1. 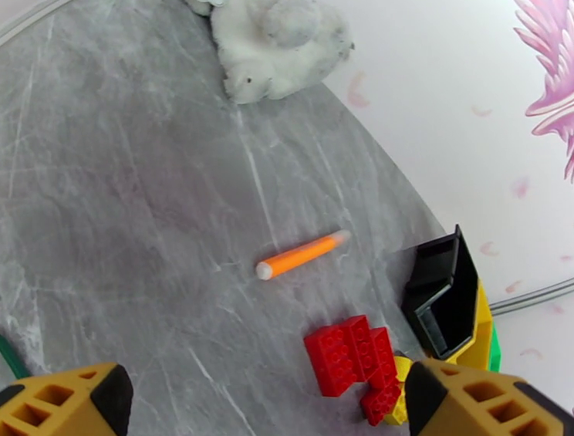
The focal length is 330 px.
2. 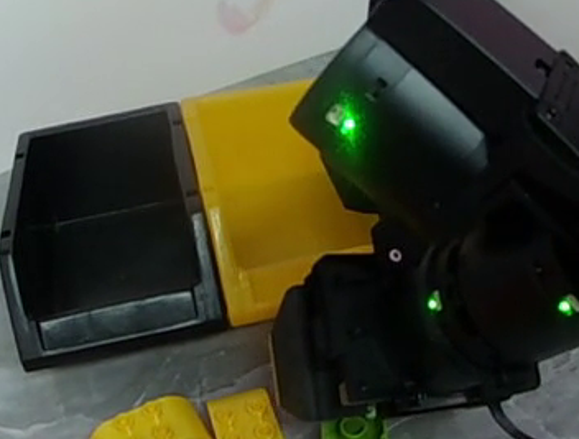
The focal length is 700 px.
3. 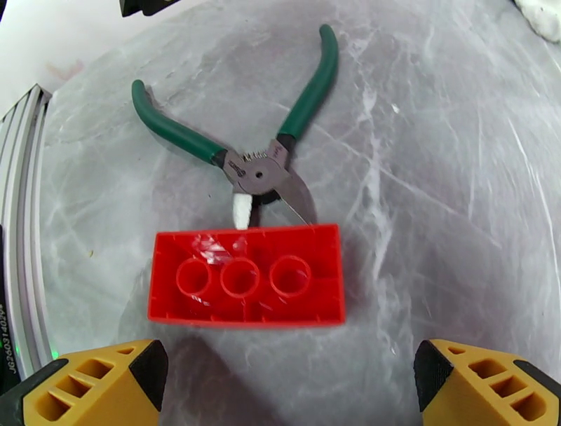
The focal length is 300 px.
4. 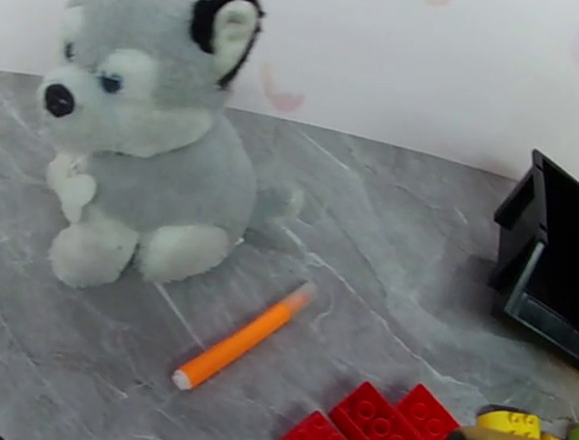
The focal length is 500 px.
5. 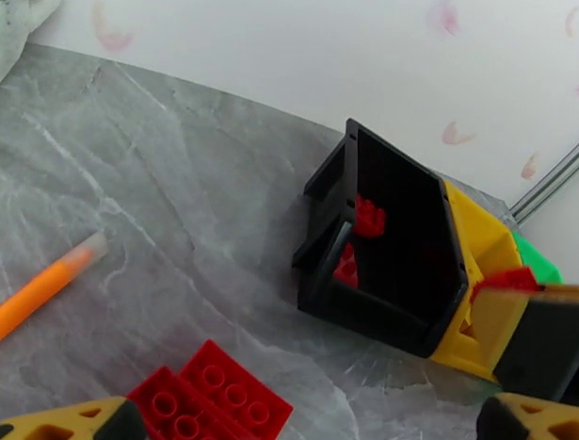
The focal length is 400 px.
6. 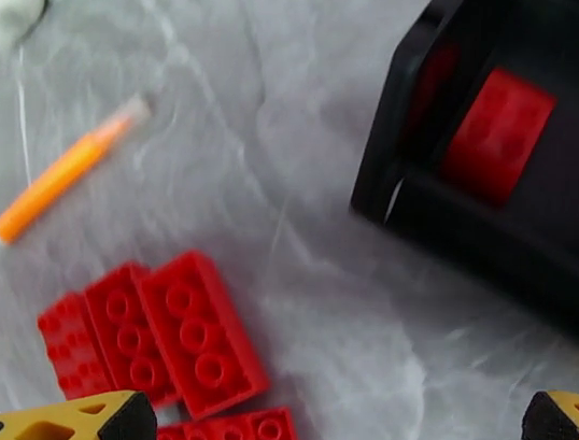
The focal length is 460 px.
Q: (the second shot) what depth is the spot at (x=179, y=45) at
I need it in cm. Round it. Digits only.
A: 63
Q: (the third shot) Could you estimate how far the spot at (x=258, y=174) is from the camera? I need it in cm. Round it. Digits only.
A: 12
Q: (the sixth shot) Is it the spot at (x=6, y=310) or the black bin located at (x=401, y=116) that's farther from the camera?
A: spot at (x=6, y=310)
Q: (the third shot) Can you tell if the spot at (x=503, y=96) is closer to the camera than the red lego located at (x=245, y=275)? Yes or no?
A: No
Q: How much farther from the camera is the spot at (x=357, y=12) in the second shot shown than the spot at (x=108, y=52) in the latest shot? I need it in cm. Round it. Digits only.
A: 46
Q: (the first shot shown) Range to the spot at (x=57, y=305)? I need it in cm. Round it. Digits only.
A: 15
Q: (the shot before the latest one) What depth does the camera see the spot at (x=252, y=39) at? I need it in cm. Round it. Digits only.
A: 38
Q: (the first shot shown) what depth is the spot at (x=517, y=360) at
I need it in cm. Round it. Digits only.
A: 66
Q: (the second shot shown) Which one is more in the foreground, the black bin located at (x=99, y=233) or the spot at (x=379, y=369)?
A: spot at (x=379, y=369)
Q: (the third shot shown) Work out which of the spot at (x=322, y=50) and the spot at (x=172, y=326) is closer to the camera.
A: spot at (x=172, y=326)
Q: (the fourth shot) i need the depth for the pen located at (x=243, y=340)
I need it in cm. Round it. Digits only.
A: 34
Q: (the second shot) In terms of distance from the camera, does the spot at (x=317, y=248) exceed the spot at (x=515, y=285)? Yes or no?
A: Yes
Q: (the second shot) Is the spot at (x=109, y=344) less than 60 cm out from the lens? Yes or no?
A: Yes
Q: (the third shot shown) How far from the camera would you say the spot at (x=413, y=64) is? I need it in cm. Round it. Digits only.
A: 16
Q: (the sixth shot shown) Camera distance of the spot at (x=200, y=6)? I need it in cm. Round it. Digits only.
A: 26
